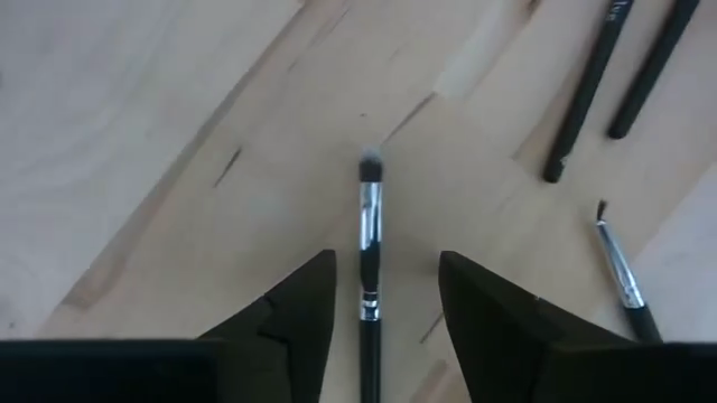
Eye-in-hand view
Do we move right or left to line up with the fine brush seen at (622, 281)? From what I can see, right.
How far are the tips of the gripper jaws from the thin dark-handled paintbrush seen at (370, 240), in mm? Looks like 12 mm.
